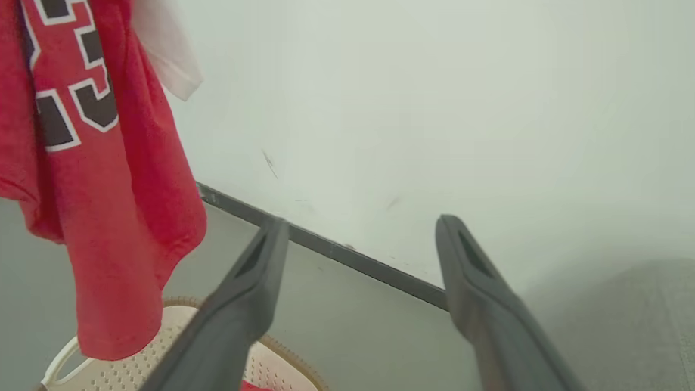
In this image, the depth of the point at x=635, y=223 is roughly 18.1 in.
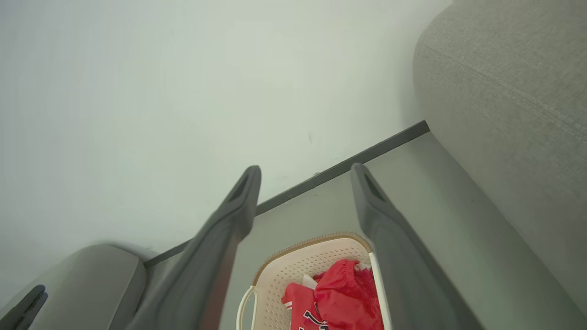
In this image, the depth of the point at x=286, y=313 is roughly 20.6 in.
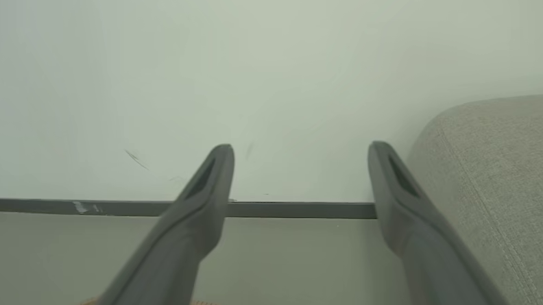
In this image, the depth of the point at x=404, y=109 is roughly 22.0 in.
